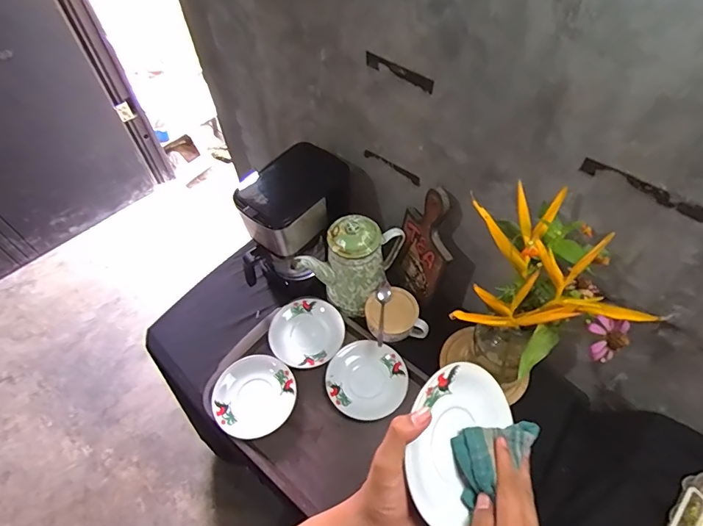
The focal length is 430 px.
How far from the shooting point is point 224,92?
0.862m

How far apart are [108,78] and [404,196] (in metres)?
2.121

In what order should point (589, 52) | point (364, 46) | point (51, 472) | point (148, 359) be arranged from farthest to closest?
1. point (148, 359)
2. point (51, 472)
3. point (364, 46)
4. point (589, 52)

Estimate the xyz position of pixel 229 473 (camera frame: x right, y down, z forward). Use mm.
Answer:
(-359, 617, 1250)

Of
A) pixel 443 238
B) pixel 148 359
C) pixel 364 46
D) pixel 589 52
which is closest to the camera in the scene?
pixel 589 52

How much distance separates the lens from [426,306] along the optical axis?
31.38 inches

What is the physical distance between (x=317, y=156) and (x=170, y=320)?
0.434 m

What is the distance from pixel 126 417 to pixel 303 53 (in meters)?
1.185

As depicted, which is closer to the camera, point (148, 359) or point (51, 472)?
point (51, 472)

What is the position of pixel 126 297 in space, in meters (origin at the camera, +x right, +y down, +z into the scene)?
(-0.805, 0.122, 1.529)

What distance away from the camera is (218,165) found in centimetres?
223.8

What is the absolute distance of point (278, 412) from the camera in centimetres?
73.8

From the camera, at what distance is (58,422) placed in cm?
128.3

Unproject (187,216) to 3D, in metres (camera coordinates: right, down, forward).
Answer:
(-0.755, -0.216, 1.970)

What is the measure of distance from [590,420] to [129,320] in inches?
55.92

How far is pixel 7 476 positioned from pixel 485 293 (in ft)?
4.517

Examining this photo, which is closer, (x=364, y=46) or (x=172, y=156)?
(x=364, y=46)

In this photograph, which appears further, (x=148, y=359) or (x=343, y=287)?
(x=148, y=359)

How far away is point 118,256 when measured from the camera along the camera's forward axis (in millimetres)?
1605

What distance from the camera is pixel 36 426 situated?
1260 mm

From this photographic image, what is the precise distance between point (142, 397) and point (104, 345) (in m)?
0.220

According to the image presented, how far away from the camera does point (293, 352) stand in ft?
2.630

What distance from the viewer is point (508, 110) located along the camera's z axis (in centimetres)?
52.8
